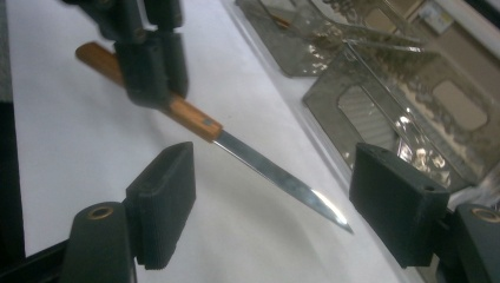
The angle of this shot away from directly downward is 45 degrees.
